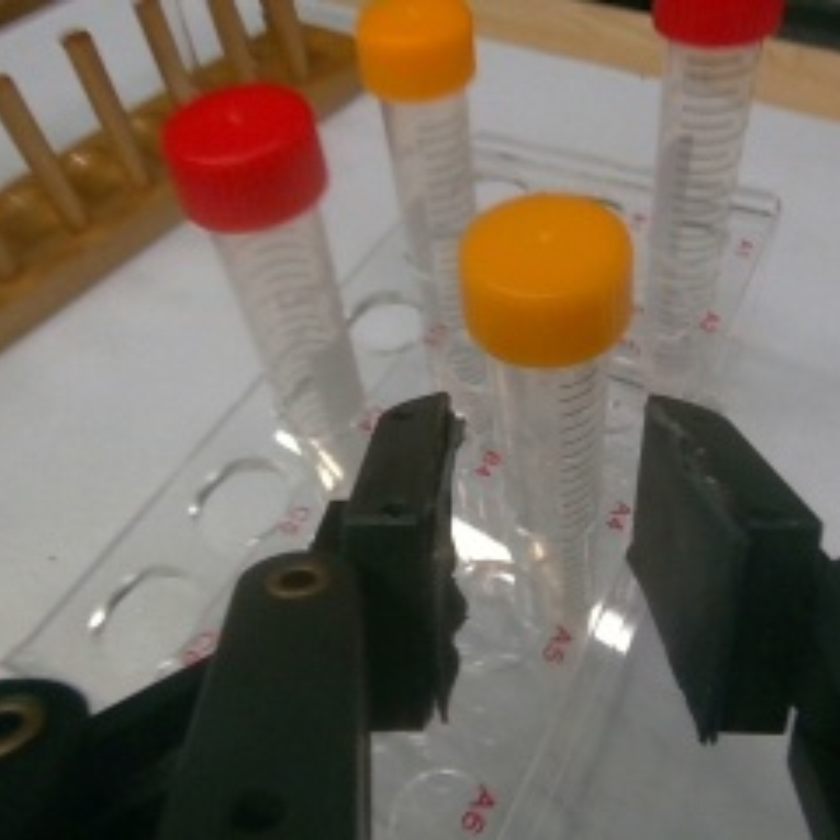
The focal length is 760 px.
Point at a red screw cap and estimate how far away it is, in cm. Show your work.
Pixel: (243, 152)
Endpoints: (173, 181), (316, 134)
Size in the image = sqrt((316 - 173)^2 + (181 - 134)^2) = 151 px
True size: about 2.0 cm
Depth = focal length * true size / size in the image = 760 * 2.0 / 151 = 10.1 cm
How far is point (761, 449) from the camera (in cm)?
21.4
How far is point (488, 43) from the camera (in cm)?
37.6
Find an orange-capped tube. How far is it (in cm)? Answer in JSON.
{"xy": [547, 246], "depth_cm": 8.8}
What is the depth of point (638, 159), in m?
0.305
